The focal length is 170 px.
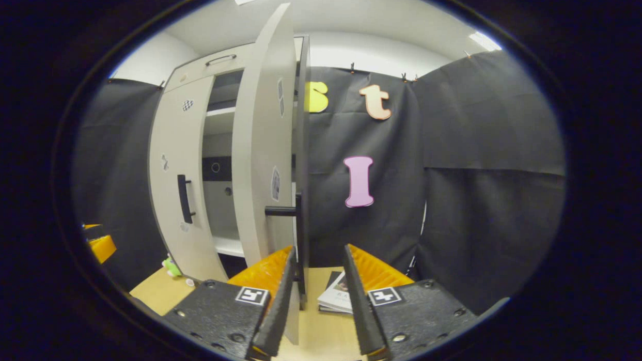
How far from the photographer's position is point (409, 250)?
3.313 feet

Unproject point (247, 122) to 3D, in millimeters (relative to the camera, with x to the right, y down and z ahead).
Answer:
(-53, -48, 105)

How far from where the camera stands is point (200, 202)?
355 millimetres

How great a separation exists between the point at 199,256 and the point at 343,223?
2.631 feet

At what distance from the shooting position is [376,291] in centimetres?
6.4

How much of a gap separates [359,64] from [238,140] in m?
1.251

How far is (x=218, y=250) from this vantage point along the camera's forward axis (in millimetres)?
411

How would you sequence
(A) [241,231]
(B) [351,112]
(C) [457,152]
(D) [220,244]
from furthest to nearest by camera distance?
(B) [351,112] → (C) [457,152] → (D) [220,244] → (A) [241,231]

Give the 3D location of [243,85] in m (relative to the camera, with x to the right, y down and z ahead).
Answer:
(-0.061, -0.086, 0.100)

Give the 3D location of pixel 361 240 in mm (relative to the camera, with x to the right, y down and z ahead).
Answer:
(265, 447, 996)

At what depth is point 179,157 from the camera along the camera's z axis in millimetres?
330

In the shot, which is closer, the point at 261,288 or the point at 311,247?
the point at 261,288

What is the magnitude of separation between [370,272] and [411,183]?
40.54 inches

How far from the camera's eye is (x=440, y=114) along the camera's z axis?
71.8 centimetres

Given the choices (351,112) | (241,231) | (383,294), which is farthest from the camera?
(351,112)

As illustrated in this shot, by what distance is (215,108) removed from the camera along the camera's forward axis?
608mm

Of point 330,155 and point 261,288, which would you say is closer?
point 261,288

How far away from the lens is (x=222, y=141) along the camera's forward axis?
26.13 inches

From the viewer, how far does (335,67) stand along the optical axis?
0.882 metres

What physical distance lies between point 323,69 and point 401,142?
75.4 cm

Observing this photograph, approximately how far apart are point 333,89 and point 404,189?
848mm

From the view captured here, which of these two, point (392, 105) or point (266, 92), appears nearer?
point (266, 92)

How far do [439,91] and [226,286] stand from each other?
3.923 feet
